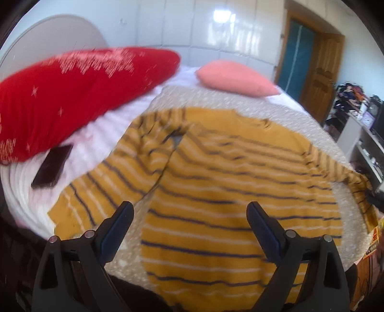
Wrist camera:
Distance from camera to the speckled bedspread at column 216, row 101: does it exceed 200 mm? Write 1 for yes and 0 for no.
1
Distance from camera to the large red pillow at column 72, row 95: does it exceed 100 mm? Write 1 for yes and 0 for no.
1
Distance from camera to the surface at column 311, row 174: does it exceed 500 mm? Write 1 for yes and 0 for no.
0
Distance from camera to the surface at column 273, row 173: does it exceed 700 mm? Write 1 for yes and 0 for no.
0
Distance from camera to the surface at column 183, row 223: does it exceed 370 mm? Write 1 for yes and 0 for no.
0
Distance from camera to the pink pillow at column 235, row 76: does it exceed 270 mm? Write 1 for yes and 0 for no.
1
